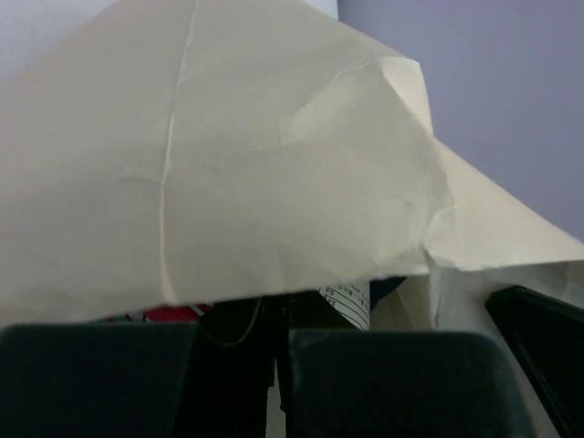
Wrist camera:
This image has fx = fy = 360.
**what depth is the surface at (x=537, y=394) at
A) 22.9 cm
B) 12.2 cm
C) 43.0 cm**
B

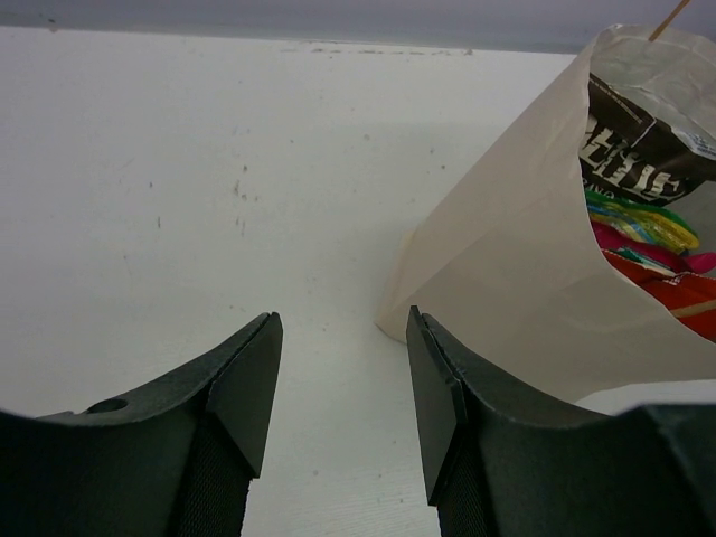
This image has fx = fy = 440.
**what depth is the surface at (x=358, y=474) at
A) 43.6 cm
B) 73.2 cm**
A

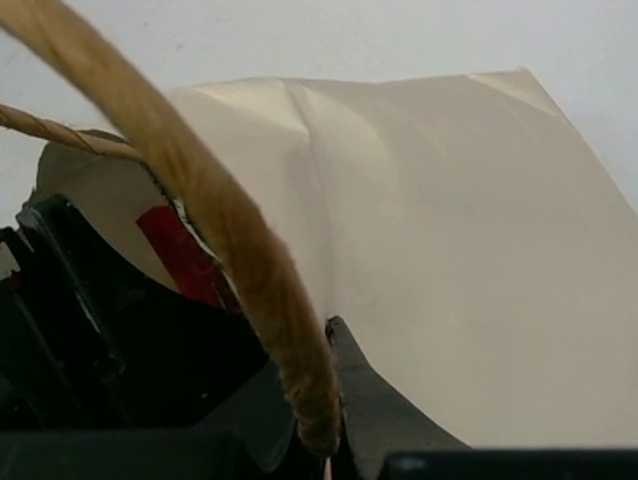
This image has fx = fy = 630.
**what depth is the surface at (x=478, y=391) at
A) 36.8 cm
B) 64.9 cm
C) 20.9 cm
D) 11.9 cm**
A

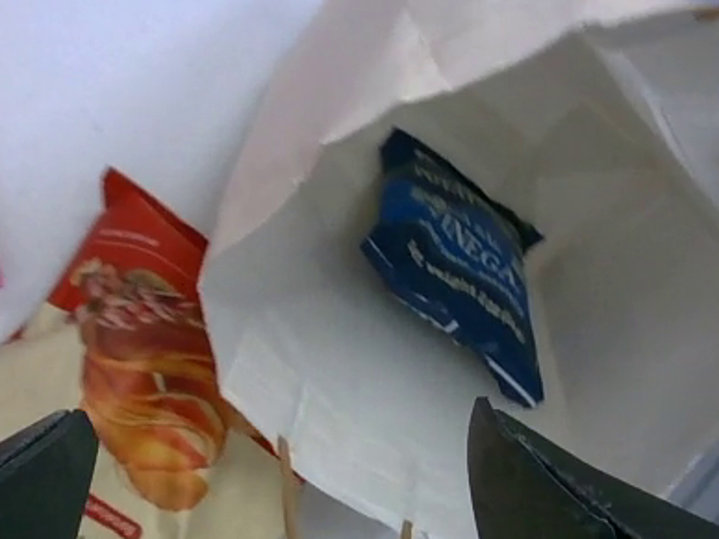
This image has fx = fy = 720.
**what depth is the surface at (x=100, y=119) at
A) 43.5 cm
B) 27.3 cm**
A

